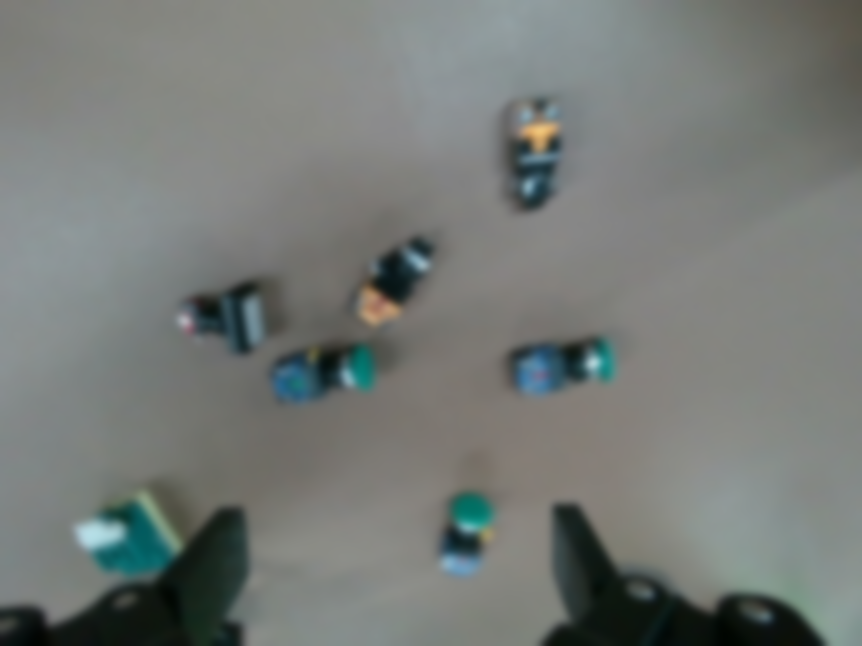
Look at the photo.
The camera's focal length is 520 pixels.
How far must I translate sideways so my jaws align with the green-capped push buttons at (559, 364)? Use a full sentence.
I need to move sideways to line up with the green-capped push buttons at (559, 364), and the move is 4.5 inches to the right.

